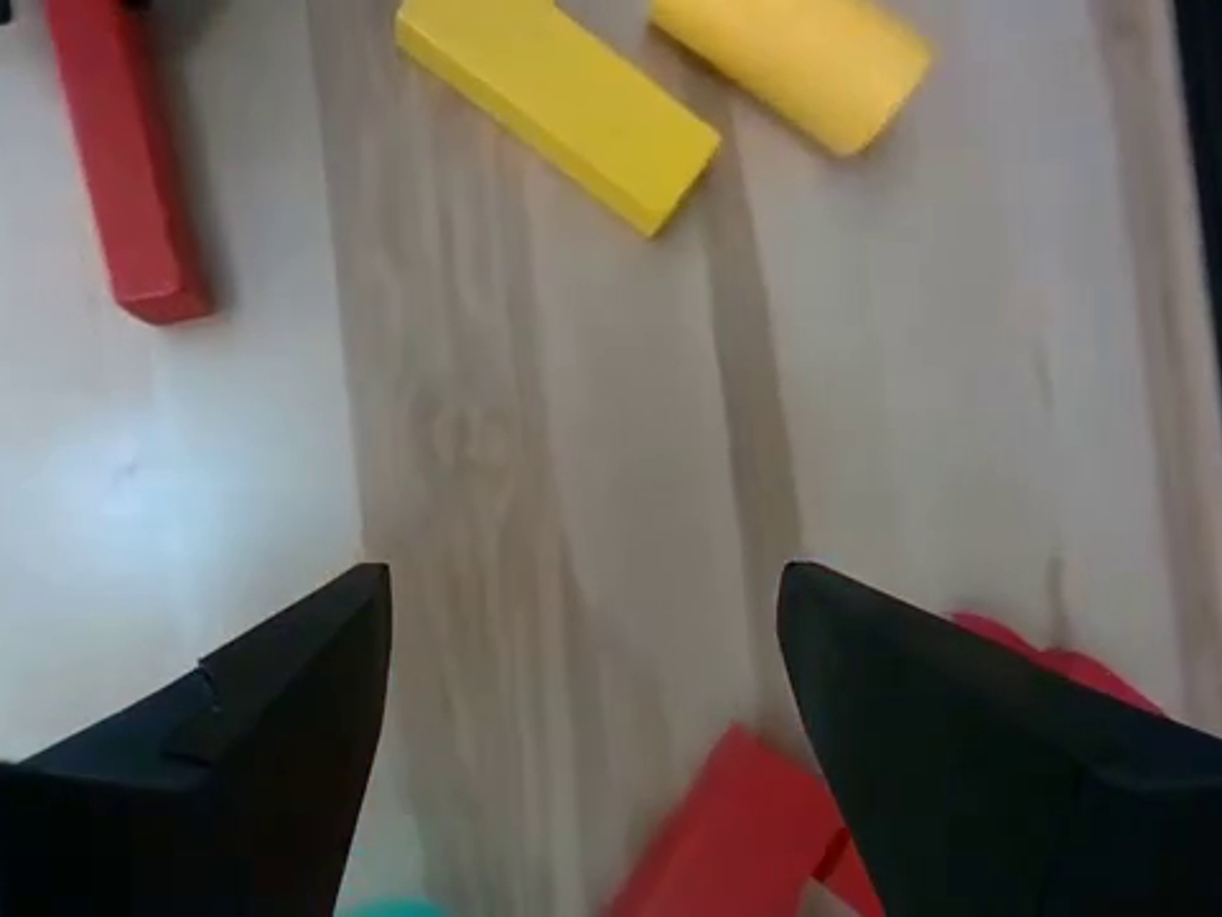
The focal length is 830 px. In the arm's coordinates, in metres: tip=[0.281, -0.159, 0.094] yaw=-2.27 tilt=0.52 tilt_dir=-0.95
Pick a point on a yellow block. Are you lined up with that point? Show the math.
Yellow block: pixel (512, 52)
Where the gripper would land: (500, 602)
Gap right in the picture ≈ -0.001 m
Gap up in the picture ≈ 0.121 m
Picture right, in the arm's axes = (cos(yaw), sin(yaw)) = (cos(-2.27), sin(-2.27)) = (-0.644, -0.765)
Picture up, in the arm's axes = (-sin(yaw), cos(yaw)) = (0.765, -0.644)
Move = gap right · picture right + gap up · picture up = -0.001 · (-0.644, -0.765) + 0.121 · (0.765, -0.644) = (0.093, -0.077) m
Goal = tip + move = (0.281, -0.159) + (0.093, -0.077) = (0.374, -0.236) m
Distance to move = √(0.093² + (-0.077)²) = 0.121 m
Lined up (within 0.02 m)? 0.121 ≥ 0.02, so no
